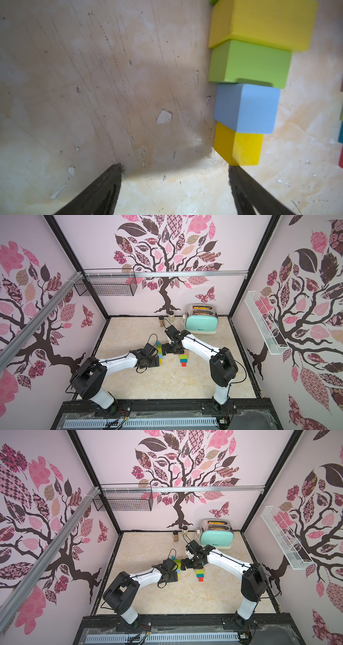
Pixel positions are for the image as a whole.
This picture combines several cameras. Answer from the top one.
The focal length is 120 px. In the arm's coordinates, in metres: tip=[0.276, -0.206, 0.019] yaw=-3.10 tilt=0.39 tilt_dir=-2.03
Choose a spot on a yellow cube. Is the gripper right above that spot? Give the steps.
Yellow cube: pixel (239, 147)
Where the gripper would land: (170, 163)
Offset right in the image ≈ 0.045 m
Offset up in the image ≈ 0.022 m
Image right, in the arm's axes = (cos(yaw), sin(yaw)) = (cos(-3.10), sin(-3.10)) = (-0.999, -0.042)
Image up, in the arm's axes = (-sin(yaw), cos(yaw)) = (0.042, -0.999)
Move = offset right × image right + offset up × image up = 0.045 × (-0.999, -0.042) + 0.022 × (0.042, -0.999) = (-0.044, -0.024) m
New position = tip + move = (0.276, -0.206) + (-0.044, -0.024) = (0.232, -0.230) m
Length of the move = √((-0.044)² + (-0.024)²) = 0.050 m
Lined up (within 0.02 m)? 0.050 ≥ 0.02, so no
